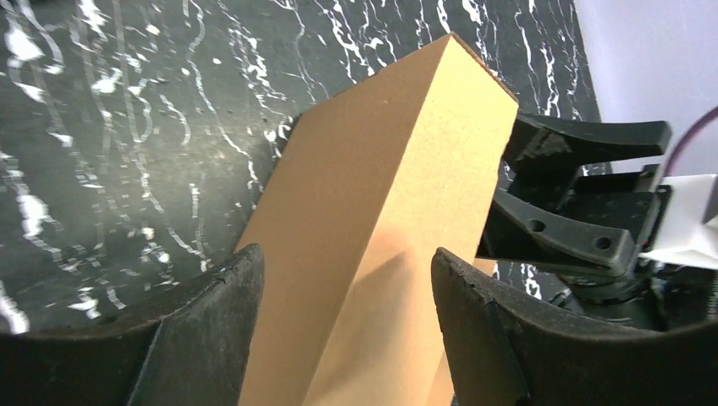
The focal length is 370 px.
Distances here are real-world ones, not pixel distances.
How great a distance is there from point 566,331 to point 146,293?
28.7cm

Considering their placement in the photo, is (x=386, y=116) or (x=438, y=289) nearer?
(x=438, y=289)

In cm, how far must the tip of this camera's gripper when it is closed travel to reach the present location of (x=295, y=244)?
6.0

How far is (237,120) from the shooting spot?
0.305 m

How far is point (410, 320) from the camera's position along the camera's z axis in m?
0.160

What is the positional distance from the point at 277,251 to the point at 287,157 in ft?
0.350

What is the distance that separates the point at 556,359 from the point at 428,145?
4.77 inches

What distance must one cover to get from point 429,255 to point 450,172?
0.041m

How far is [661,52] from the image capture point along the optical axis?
528 mm

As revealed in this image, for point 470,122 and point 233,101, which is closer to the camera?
point 470,122

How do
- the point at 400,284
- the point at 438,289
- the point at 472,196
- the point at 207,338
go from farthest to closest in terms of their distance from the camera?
1. the point at 472,196
2. the point at 400,284
3. the point at 438,289
4. the point at 207,338

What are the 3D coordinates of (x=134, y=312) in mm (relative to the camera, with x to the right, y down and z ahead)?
(-48, 23, 79)

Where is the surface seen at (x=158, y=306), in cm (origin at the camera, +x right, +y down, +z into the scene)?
(-4.4, 2.3, 8.3)

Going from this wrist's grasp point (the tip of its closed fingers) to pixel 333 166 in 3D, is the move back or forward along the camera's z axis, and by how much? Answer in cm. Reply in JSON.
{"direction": "forward", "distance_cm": 6.4}

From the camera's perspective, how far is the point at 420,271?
16.3 centimetres

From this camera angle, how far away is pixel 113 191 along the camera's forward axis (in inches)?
10.26

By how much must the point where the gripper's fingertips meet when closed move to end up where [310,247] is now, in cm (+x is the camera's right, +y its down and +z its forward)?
(-1.9, 0.3, 3.7)

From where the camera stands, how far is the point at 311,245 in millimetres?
187

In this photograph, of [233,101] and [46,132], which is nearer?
[46,132]

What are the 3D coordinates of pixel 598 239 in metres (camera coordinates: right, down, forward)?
(0.128, 0.017, 0.188)

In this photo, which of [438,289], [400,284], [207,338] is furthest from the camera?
[400,284]

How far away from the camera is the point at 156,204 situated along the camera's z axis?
0.274 meters

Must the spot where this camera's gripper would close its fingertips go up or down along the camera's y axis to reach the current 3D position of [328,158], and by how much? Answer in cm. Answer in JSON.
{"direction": "up", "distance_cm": 4.7}

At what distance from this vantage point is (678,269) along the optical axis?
0.228 m

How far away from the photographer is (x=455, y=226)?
0.176 metres

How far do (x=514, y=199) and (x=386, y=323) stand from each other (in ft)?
0.381

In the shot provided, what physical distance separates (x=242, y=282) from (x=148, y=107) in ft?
0.712
